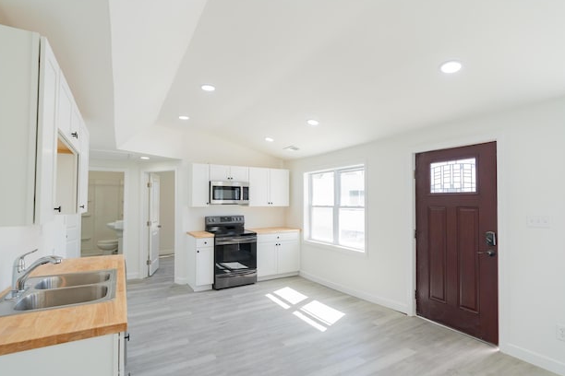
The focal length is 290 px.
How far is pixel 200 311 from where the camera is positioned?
12.3 feet

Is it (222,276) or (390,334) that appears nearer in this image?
(390,334)

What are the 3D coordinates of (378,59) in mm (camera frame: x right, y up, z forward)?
(782, 1052, 2385)

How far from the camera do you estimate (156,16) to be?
1614 millimetres

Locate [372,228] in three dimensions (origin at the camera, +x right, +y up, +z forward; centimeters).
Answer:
(128, -57, 410)

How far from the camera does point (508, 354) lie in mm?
2677

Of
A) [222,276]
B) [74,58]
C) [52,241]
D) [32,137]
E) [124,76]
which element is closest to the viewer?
[32,137]

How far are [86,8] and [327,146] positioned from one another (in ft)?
12.2

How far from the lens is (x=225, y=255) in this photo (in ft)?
15.9

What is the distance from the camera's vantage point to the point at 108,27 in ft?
4.55

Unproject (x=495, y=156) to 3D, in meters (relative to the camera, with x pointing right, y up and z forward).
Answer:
(2.09, 0.31, 2.85)

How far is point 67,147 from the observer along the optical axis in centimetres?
196

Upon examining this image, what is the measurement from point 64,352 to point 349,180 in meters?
4.13

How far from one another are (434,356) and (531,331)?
0.86 metres

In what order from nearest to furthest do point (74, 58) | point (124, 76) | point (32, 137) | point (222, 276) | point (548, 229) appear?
1. point (32, 137)
2. point (74, 58)
3. point (124, 76)
4. point (548, 229)
5. point (222, 276)

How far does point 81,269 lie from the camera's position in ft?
7.67

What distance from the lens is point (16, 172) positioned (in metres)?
1.14

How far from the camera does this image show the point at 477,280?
299 cm

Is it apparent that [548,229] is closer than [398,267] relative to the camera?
Yes

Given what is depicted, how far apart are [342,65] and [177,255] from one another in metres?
4.19

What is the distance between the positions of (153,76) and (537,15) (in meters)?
2.62

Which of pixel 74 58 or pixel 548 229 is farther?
pixel 548 229

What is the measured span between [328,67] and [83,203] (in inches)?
99.8
